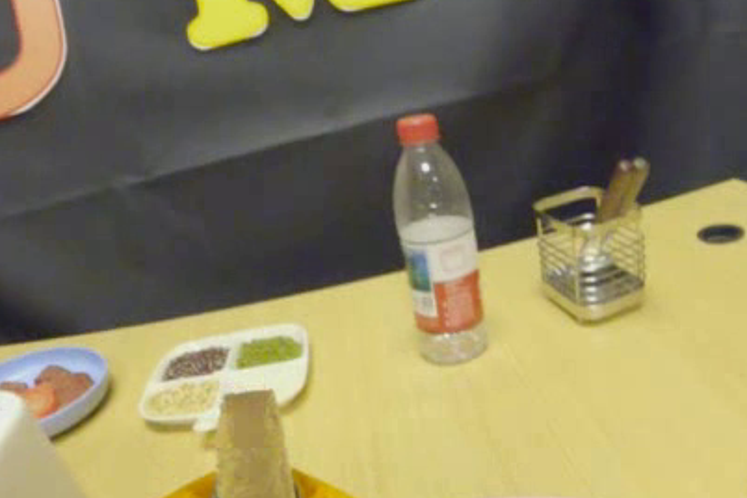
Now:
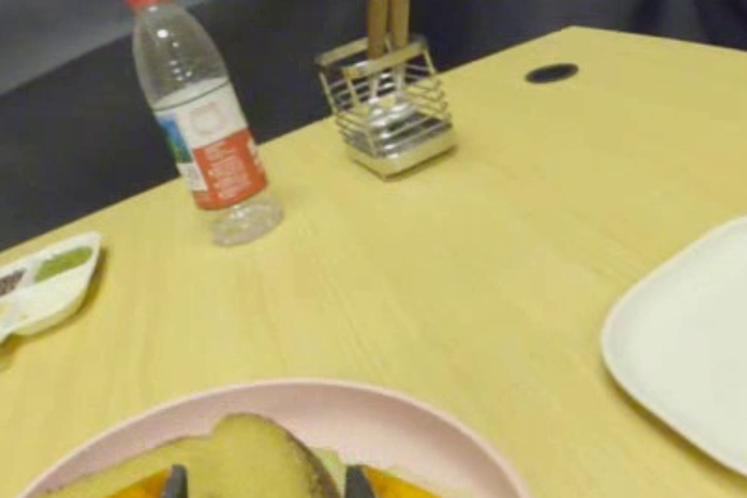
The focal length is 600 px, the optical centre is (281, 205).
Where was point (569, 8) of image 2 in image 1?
[731, 153]
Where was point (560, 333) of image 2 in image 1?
[725, 475]
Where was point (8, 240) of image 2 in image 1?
[183, 306]
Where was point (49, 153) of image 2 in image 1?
[237, 229]
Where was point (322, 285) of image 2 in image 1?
[536, 415]
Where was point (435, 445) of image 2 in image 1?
out of view
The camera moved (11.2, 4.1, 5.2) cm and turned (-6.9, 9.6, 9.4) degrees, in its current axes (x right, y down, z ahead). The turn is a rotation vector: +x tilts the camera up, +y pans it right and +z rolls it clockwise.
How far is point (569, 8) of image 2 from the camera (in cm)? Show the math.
In image 1: (731, 153)
Lens distortion: too large to triangulate
Estimated depth ≈ 82.6 cm
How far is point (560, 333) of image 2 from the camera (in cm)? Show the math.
In image 1: (725, 475)
Lens distortion: too large to triangulate
Estimated depth ≈ 24.9 cm
